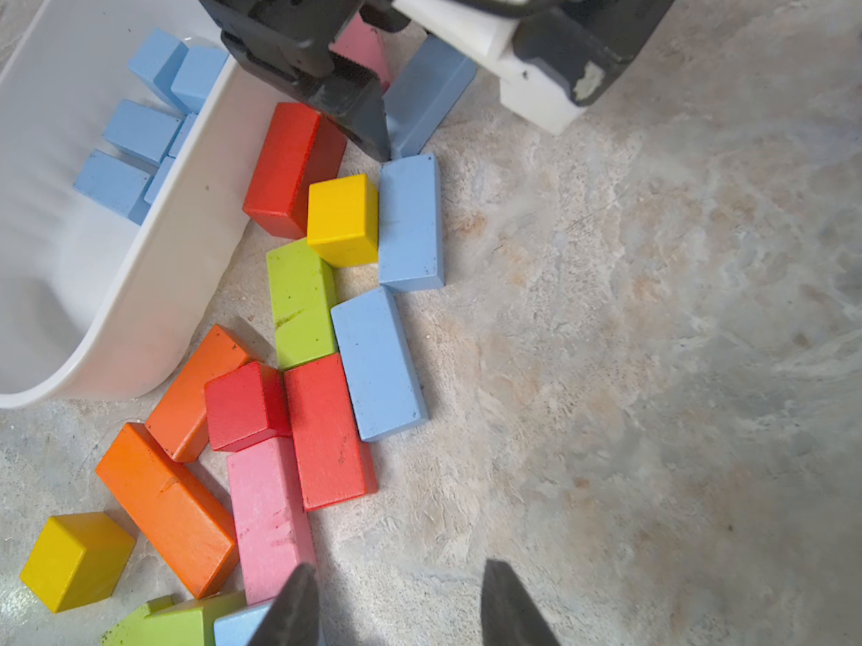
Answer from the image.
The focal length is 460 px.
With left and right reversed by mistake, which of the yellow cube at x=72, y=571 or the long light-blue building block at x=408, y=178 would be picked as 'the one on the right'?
the yellow cube

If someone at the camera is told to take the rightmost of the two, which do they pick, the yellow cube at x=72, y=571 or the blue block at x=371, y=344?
the blue block

